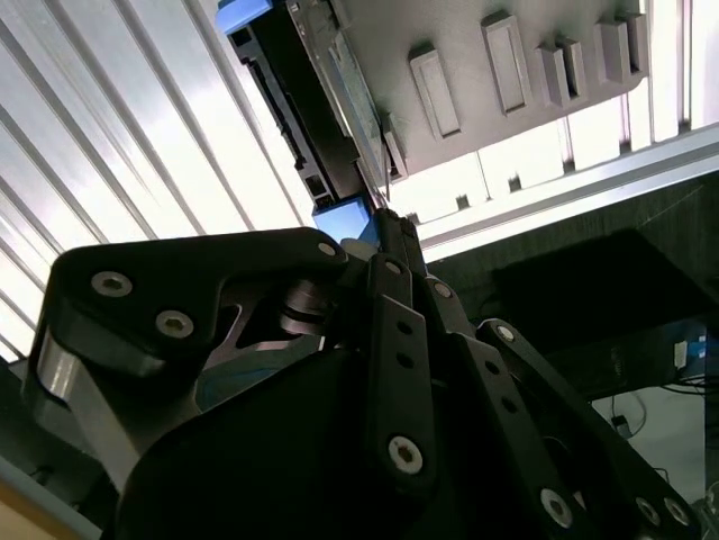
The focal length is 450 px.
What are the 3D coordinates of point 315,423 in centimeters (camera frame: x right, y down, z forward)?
(-0.7, 2.5, 7.2)

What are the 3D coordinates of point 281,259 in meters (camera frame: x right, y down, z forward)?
(-0.018, -0.002, 0.101)

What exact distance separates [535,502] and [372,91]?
0.268 meters

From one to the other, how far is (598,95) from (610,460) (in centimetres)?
27.4

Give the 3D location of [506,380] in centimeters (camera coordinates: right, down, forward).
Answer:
(3.0, 2.3, 9.0)

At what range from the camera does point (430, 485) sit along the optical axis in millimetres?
63

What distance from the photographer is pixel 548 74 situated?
0.893ft

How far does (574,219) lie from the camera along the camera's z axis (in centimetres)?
123.7

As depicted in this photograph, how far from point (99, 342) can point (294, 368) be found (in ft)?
0.106

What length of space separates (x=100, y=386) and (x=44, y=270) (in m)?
0.377

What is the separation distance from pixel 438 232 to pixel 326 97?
0.713 feet

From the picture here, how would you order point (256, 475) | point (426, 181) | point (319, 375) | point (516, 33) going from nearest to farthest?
point (256, 475), point (319, 375), point (516, 33), point (426, 181)

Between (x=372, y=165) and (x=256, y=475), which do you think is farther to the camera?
(x=372, y=165)

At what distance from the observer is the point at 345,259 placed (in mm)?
113

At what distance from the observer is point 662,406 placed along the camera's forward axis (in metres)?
1.535

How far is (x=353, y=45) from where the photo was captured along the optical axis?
272 millimetres

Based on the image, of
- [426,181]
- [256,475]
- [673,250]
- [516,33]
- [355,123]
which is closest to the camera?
[256,475]

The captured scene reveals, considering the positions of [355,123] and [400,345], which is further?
[355,123]

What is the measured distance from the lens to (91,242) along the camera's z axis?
14.15 inches

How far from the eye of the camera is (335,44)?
0.205 metres

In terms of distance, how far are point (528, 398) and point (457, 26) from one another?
0.242 metres

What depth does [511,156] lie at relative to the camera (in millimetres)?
319

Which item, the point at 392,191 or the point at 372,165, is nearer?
the point at 372,165
